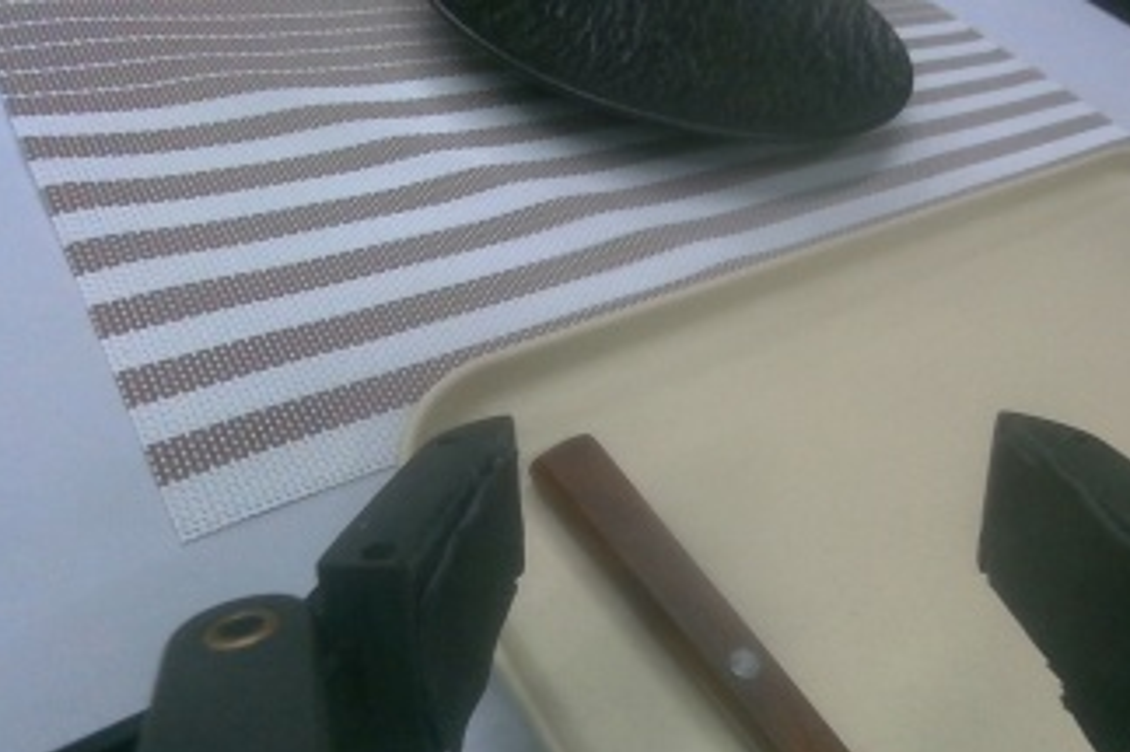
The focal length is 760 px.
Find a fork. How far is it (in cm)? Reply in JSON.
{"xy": [708, 638], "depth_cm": 14.7}
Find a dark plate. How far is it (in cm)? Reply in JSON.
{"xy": [690, 57], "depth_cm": 31.2}
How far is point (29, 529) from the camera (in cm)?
14.0
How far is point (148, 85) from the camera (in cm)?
23.0
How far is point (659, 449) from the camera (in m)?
0.185
